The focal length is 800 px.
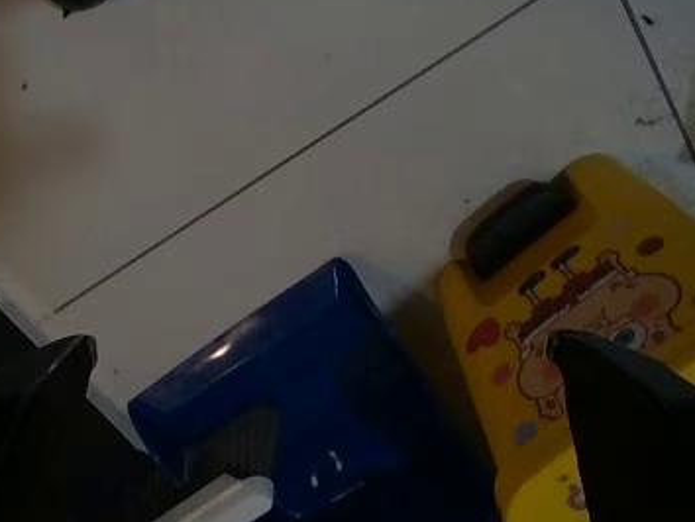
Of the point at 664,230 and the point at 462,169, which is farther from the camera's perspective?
the point at 462,169

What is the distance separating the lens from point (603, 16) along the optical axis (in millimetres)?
644

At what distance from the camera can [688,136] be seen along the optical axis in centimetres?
69.6

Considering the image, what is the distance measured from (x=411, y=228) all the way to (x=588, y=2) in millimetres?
235

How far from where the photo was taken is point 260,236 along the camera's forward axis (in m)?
0.708

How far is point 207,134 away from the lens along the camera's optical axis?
657 millimetres

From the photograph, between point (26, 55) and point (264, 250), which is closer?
point (26, 55)

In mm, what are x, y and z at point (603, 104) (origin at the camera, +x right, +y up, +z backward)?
(211, 131, -679)

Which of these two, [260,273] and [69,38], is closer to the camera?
[69,38]

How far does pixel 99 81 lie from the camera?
0.622m

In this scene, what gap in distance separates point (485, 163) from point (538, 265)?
109mm

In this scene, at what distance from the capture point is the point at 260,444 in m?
0.752

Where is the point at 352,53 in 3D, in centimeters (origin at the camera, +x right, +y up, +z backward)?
(0.3, 16.9, -63.9)

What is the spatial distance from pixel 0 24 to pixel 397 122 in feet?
1.094

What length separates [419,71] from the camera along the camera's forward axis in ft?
2.137

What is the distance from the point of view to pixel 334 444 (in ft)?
2.650

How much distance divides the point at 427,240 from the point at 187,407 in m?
0.287

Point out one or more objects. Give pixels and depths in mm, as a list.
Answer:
- blue dustpan (315, 440): 804 mm
